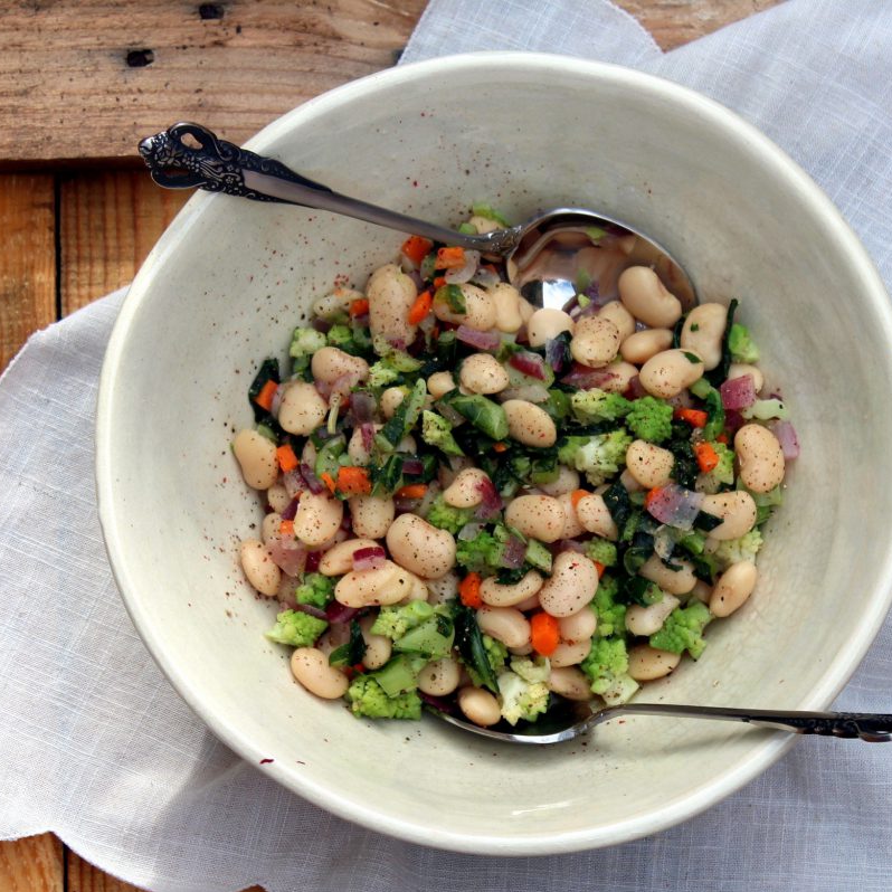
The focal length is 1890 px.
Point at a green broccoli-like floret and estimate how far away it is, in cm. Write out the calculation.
Pixel: (597, 454)
Edges: (559, 458), (627, 449)
Size in pixels = sqrt((627 - 559)^2 + (458 - 449)^2) = 69 px
True size: about 1.9 cm
Distance from the camera = focal length * true size / size in pixels = 1890 * 1.9 / 69 = 52.0 cm
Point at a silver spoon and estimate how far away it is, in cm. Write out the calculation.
Pixel: (523, 247)
Edges: (139, 149), (690, 285)
Size in pixels = sqrt((690 - 139)^2 + (285 - 149)^2) = 568 px
True size: about 16.2 cm
Distance from the camera = focal length * true size / size in pixels = 1890 * 16.2 / 568 = 53.9 cm
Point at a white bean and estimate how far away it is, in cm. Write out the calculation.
Pixel: (373, 586)
Edges: (334, 594), (413, 579)
Size in pixels = sqrt((413 - 334)^2 + (594 - 579)^2) = 80 px
True size: about 2.2 cm
Distance from the camera = focal length * true size / size in pixels = 1890 * 2.2 / 80 = 52.0 cm
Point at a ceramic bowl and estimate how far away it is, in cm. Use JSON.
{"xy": [519, 172], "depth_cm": 53.9}
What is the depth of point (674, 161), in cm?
51.9
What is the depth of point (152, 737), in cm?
58.7
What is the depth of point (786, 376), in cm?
52.9
